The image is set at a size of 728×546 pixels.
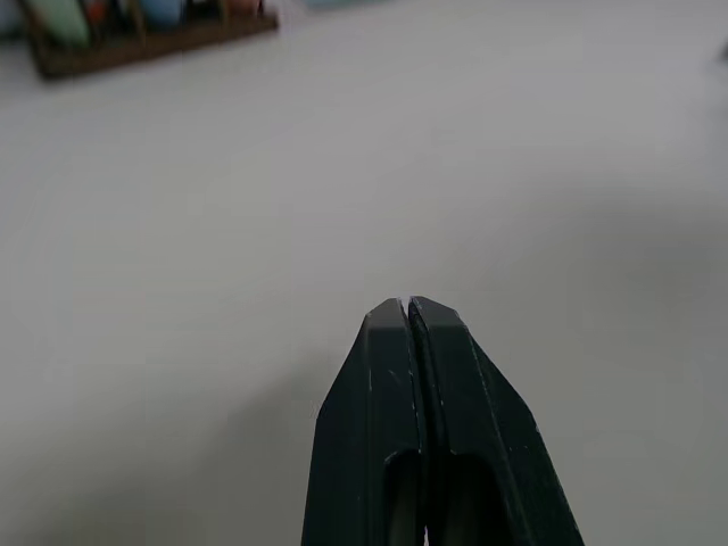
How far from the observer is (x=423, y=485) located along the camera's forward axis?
62 mm

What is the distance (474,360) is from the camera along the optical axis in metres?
0.072

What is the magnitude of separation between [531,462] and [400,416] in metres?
0.018

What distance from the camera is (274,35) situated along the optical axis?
1.448ft

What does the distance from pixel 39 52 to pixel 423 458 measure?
1.539ft

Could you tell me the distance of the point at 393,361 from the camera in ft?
0.229

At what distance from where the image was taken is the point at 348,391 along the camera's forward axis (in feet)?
0.218

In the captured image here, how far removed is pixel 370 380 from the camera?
0.066 metres

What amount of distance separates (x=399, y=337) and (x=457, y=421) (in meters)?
0.018

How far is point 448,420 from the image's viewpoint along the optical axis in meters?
0.061

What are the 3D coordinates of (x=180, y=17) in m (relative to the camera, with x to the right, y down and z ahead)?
(-0.161, -0.225, 0.388)

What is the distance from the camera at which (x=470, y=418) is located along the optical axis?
6.2 cm

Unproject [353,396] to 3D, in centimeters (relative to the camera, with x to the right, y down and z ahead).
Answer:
(-0.2, 1.8, 6.5)

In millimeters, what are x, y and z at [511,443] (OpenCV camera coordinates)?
(20, 23, 61)

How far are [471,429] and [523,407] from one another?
0.036 feet

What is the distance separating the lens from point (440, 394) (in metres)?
0.065
